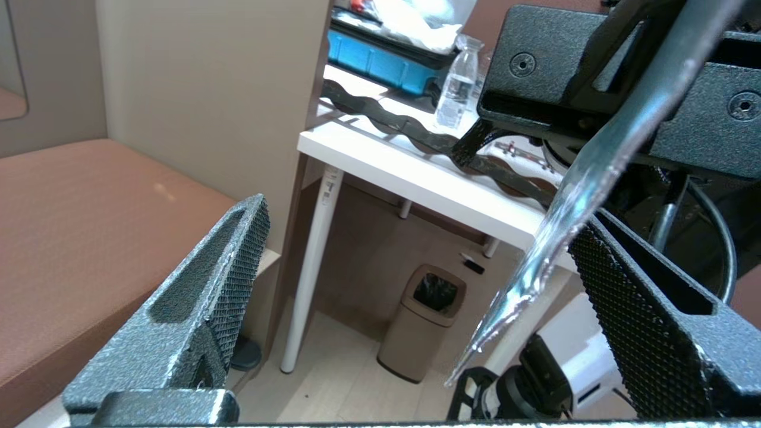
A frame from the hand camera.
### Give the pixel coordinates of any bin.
<425, 321>

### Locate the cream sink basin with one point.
I'd need a view that shows the cream sink basin, and this one doesn't.

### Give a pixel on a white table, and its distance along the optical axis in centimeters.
<417, 172>, 68 cm

